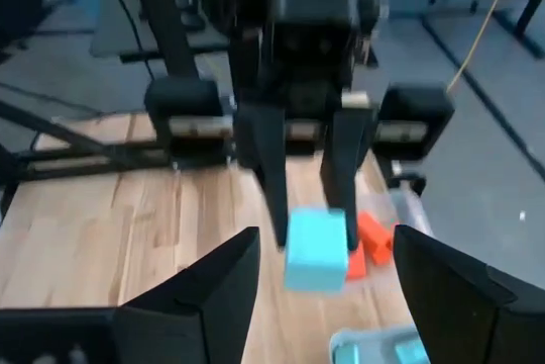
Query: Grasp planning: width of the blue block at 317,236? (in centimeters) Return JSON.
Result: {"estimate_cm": 3.0}
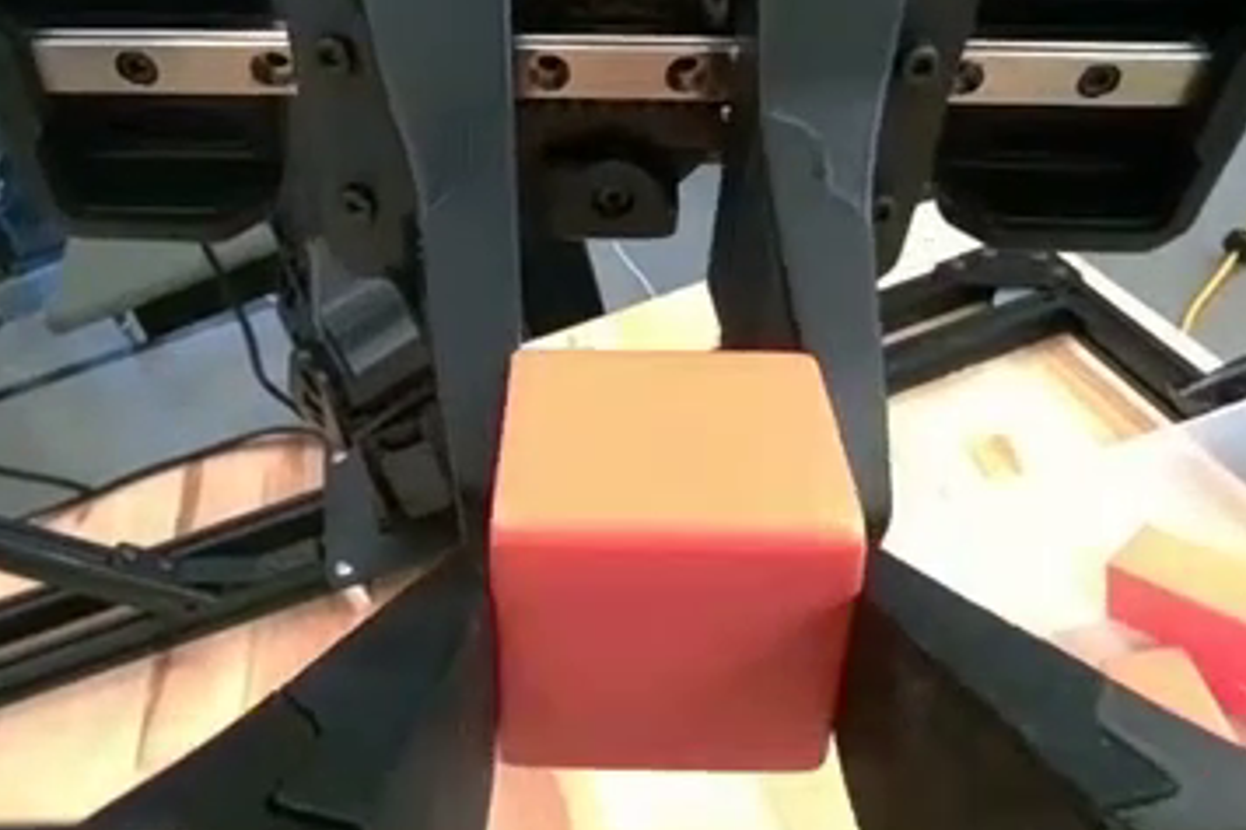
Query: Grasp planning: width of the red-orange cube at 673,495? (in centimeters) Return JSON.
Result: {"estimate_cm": 3.0}
